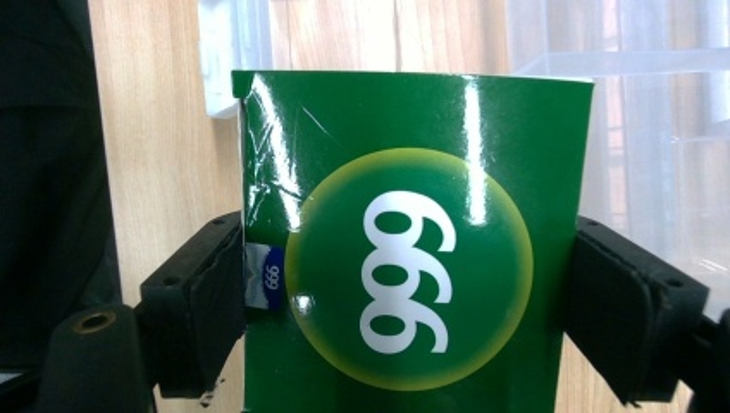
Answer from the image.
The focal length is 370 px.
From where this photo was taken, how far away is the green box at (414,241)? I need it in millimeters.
In this image, the depth of the green box at (414,241) is roughly 82 mm.
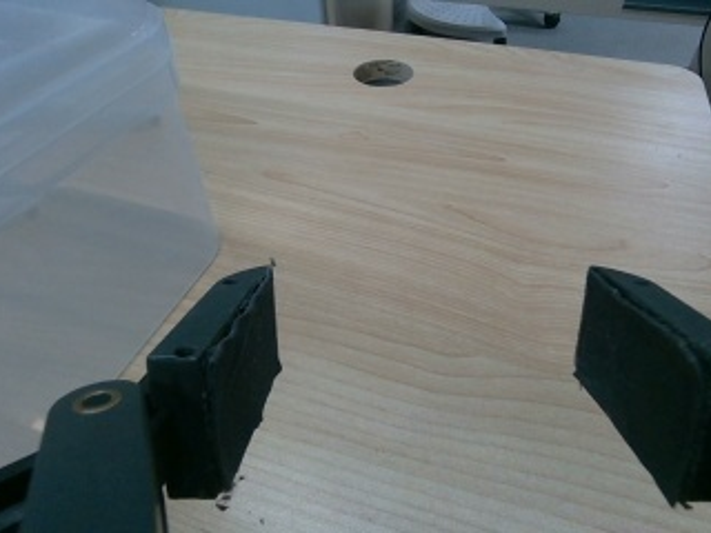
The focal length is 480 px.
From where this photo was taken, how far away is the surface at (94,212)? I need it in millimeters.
In this image, the depth of the surface at (94,212) is roughly 177 mm.
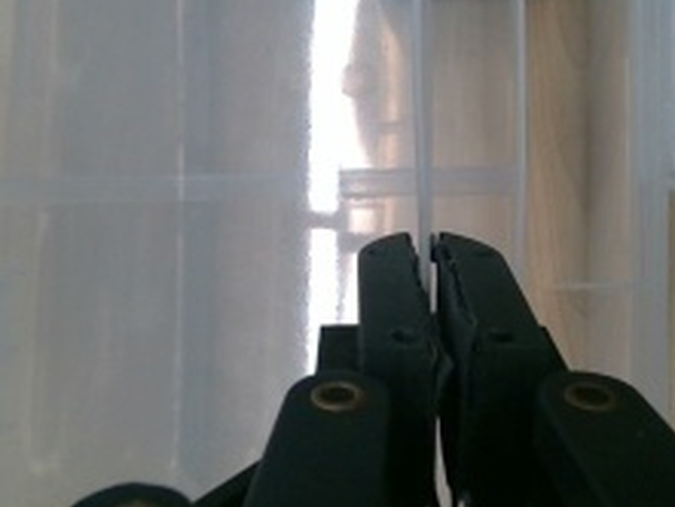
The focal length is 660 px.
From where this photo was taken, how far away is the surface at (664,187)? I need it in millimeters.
In this image, the depth of the surface at (664,187) is roughly 163 mm.
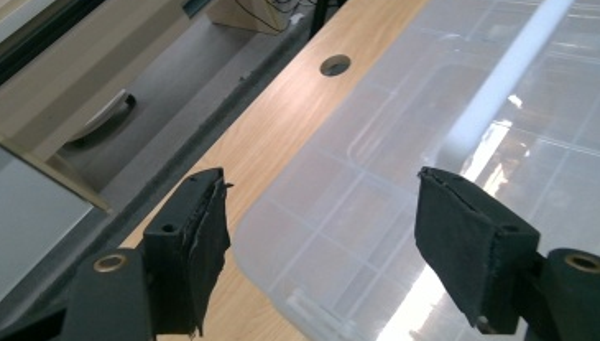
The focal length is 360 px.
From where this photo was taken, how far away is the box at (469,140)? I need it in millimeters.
In this image, the depth of the box at (469,140) is roughly 155 mm.
